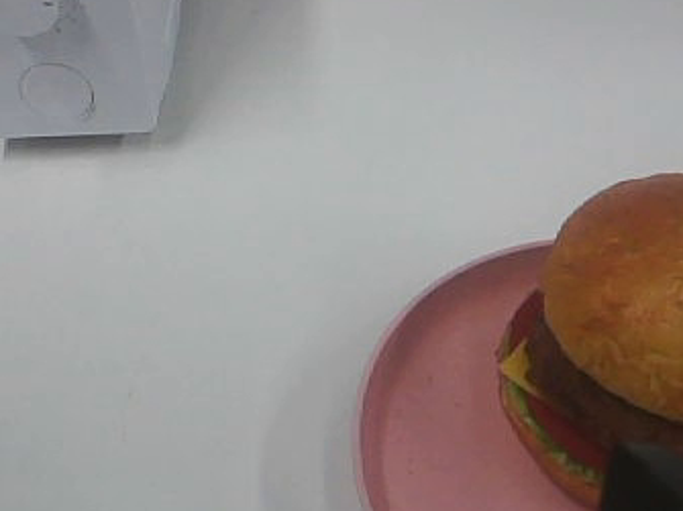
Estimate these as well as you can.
To bring the tool in line with the pink plate located at (455, 503), nudge it right.
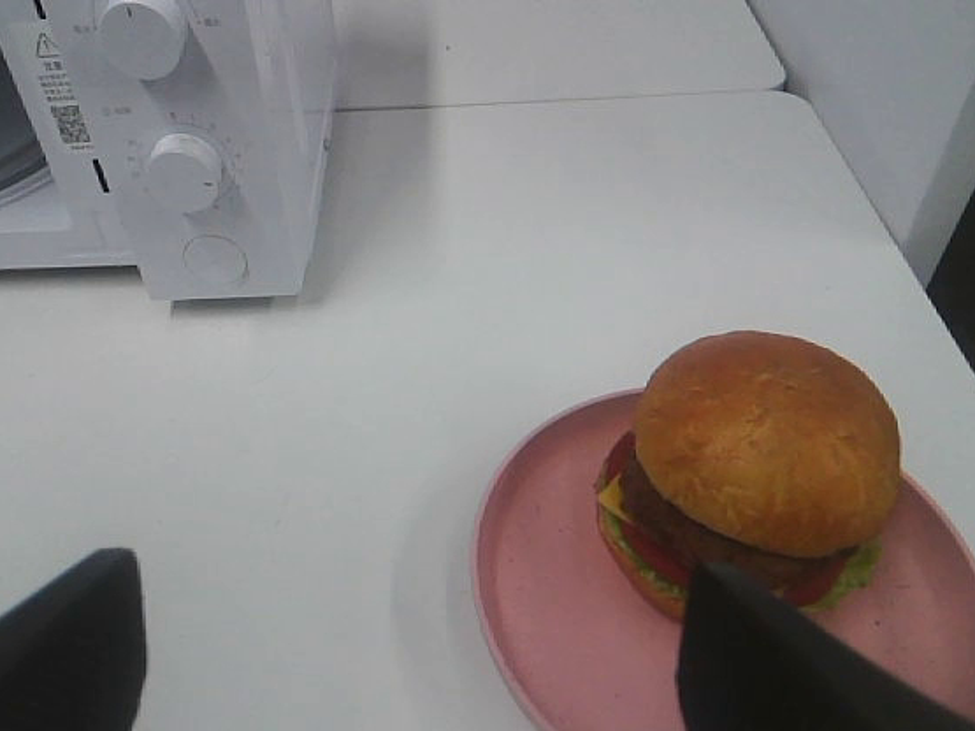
To bring the tool in line with the pink plate located at (559, 622), nudge it right.
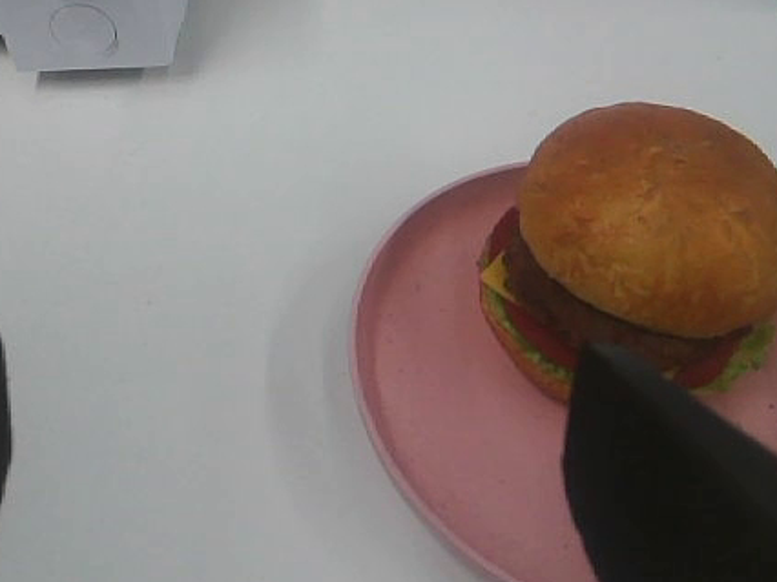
To bring the tool in line with the pink plate located at (440, 398), nudge it right.
